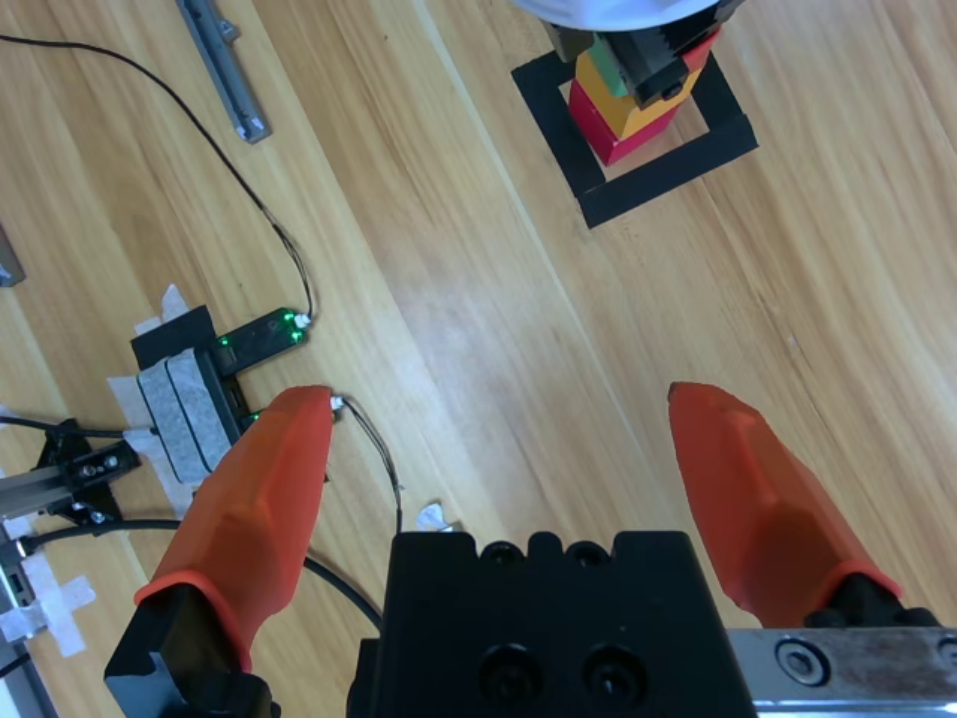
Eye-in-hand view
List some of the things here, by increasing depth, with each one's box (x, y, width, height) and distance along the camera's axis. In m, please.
red block: [682, 28, 39, 45]; 0.191 m
orange block: [576, 52, 125, 87]; 0.264 m
red block: [568, 81, 112, 85]; 0.311 m
black square frame: [511, 52, 247, 177]; 0.323 m

